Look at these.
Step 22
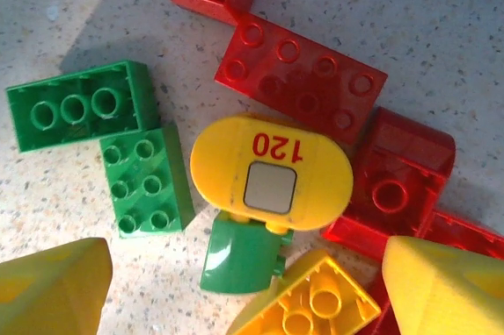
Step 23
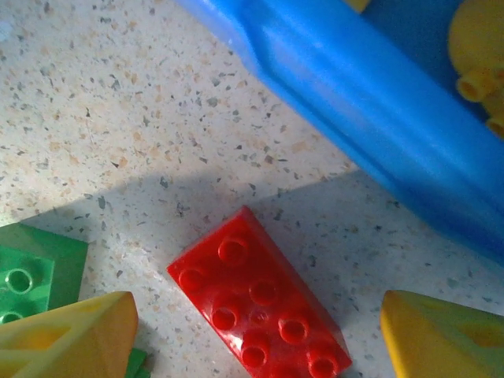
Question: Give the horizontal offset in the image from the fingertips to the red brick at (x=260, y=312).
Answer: 1 millimetre right.

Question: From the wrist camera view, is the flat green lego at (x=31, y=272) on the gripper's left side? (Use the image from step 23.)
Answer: Yes.

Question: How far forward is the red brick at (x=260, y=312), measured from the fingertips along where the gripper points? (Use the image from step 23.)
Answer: ~5 millimetres.

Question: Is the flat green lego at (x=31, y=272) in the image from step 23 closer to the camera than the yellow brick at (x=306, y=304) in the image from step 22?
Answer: Yes.

